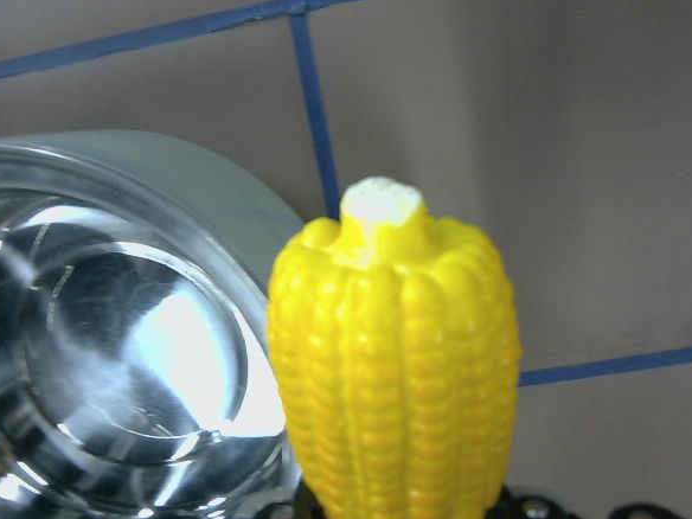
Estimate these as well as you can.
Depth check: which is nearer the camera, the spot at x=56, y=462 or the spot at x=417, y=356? The spot at x=417, y=356 is the nearer one.
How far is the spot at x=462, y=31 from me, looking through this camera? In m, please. It's roughly 0.300 m from the lens.
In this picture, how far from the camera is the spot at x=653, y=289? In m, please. Its depth is about 0.322 m.
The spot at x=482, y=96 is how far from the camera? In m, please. I'd say 0.307 m.
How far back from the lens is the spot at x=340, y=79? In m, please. Looks like 0.310 m.
